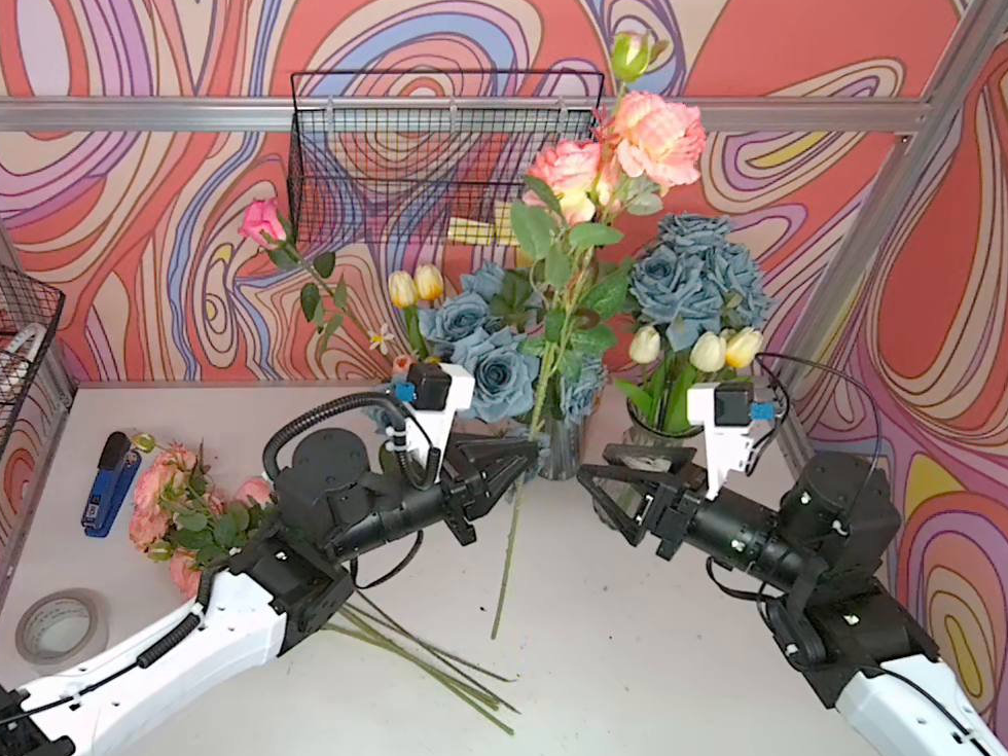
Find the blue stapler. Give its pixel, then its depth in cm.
(118, 463), 108.2 cm
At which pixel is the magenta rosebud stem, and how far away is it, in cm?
(262, 219), 83.4 cm
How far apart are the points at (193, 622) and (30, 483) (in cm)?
76.4
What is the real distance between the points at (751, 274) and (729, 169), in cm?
26.9
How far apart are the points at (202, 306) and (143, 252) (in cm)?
11.7
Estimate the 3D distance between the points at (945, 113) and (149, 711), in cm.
107.8
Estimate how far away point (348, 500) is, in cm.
55.4
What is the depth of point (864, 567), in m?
0.552
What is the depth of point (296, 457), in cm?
56.0
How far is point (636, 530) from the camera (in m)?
0.624
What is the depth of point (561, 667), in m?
0.923
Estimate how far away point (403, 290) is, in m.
0.913
